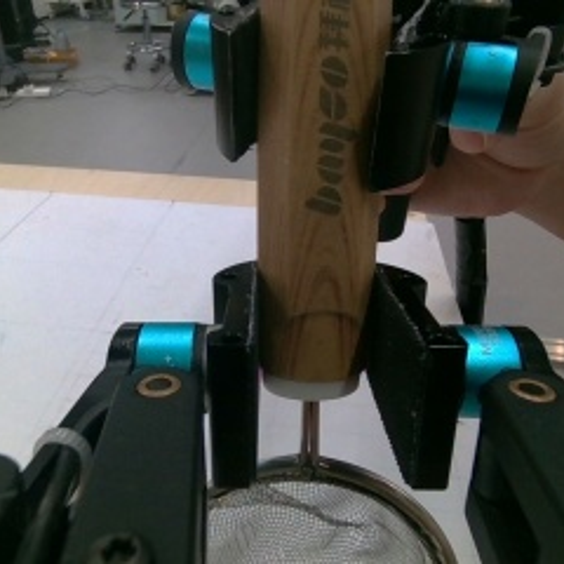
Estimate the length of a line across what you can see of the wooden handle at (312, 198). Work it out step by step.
Physical span ≈ 2.0 cm
Endpoints: (258, 197), (378, 200)
Span in the image = √((378 - 258)² + (200 - 197)²) = 120 px
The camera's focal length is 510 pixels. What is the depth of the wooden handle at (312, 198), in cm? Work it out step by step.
Depth = focal length × physical span / span in the image = 510 × 2.0 / 120 = 8.5 cm
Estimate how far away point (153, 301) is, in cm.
36.9
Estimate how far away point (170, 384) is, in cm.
6.8
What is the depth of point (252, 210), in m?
0.497
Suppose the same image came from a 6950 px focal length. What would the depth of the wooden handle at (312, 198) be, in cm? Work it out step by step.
Depth = focal length × physical span / span in the image = 6950 × 2.0 / 120 = 115.8 cm
